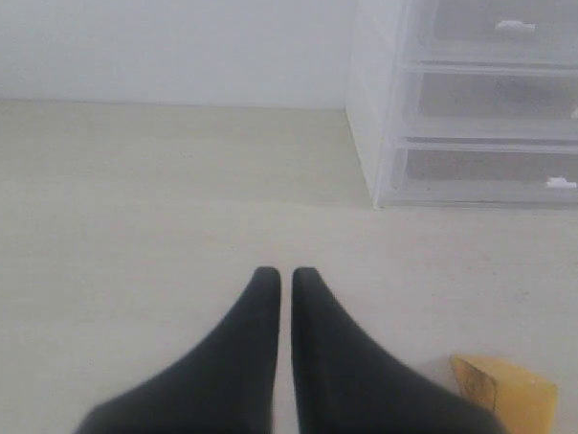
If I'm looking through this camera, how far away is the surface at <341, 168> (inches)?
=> 21.3 inches
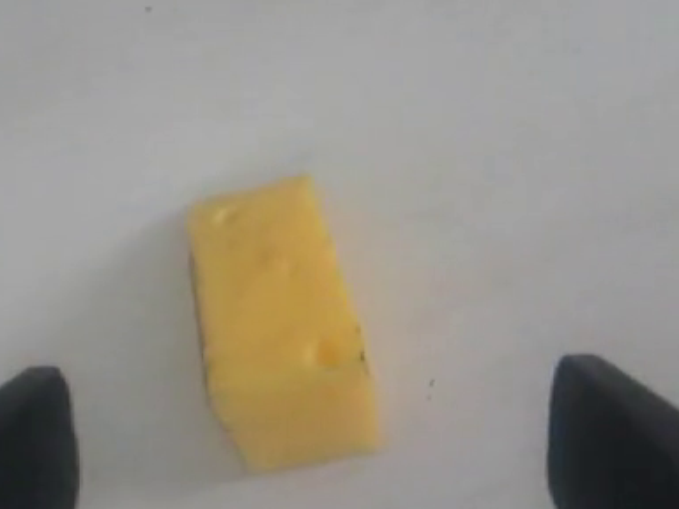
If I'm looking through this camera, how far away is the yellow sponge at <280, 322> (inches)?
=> 7.4 inches
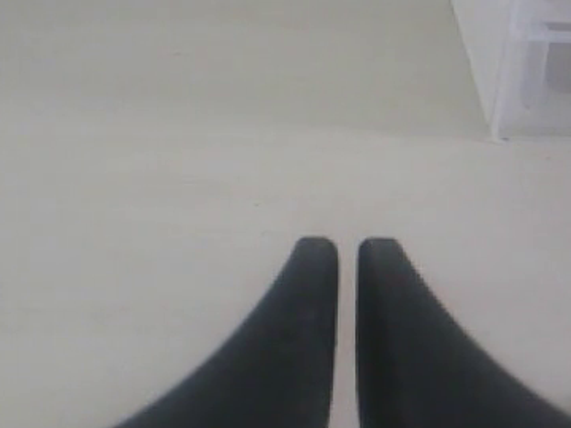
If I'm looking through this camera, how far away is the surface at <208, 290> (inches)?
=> 14.9 inches
